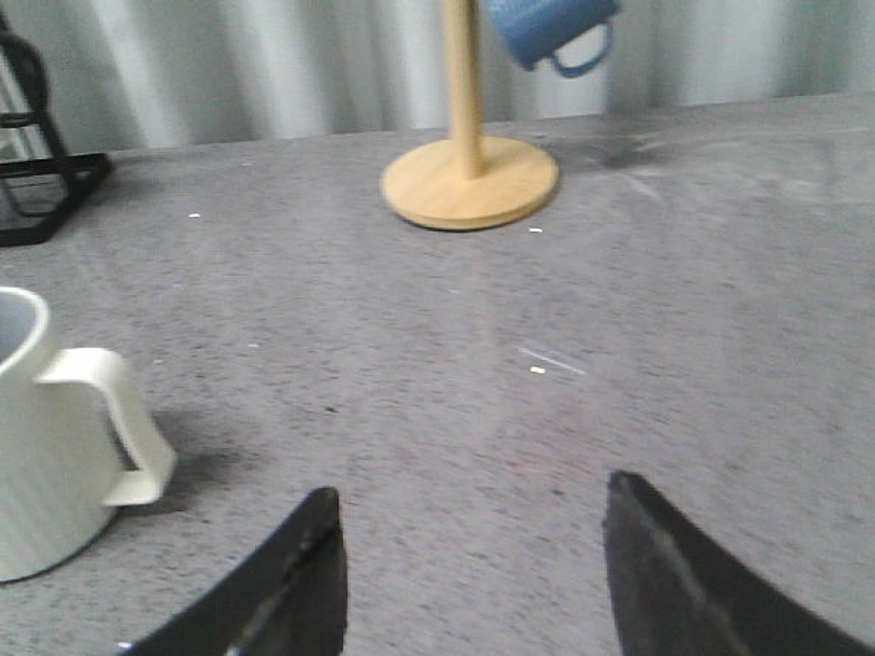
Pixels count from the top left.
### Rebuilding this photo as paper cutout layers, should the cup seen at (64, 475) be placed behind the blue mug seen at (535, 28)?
no

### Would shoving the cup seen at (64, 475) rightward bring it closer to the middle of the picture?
yes

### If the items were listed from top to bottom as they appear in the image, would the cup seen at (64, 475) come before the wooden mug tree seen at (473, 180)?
no

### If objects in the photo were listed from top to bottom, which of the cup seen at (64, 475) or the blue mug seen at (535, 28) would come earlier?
the blue mug

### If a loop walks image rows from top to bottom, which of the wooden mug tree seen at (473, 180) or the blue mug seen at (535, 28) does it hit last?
the wooden mug tree

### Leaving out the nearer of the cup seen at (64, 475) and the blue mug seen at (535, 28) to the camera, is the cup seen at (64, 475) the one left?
no

